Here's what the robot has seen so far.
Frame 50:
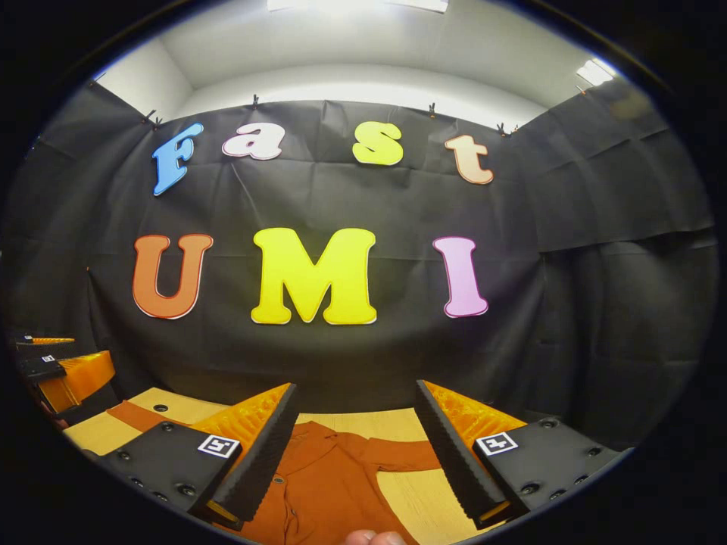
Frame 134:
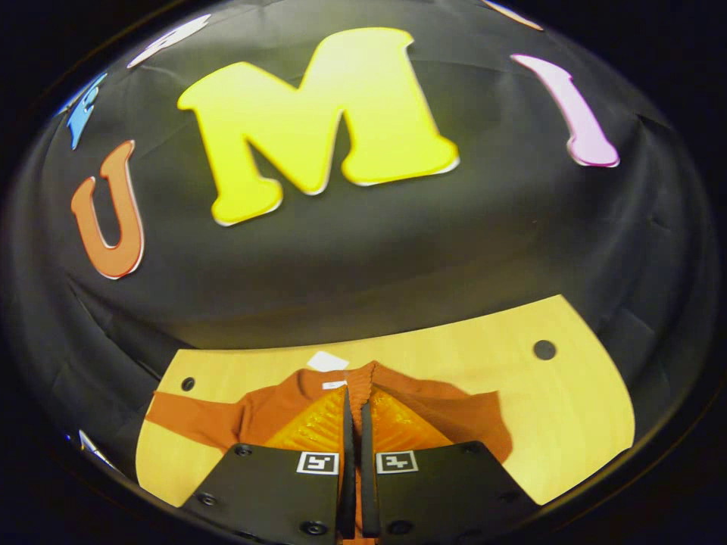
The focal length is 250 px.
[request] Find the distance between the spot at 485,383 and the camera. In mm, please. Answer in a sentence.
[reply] It's roughly 363mm from the lens.
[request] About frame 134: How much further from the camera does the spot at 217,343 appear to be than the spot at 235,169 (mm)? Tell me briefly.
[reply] Something like 248mm.
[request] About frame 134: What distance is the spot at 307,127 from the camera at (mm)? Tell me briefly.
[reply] Estimated at 261mm.
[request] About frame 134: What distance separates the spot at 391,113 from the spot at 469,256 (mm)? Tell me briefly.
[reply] Somewhere around 289mm.
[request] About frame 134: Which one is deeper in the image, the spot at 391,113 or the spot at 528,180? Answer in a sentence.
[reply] The spot at 528,180 sits farther back.
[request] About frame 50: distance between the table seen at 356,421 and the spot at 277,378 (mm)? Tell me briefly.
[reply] Best guess: 283mm.
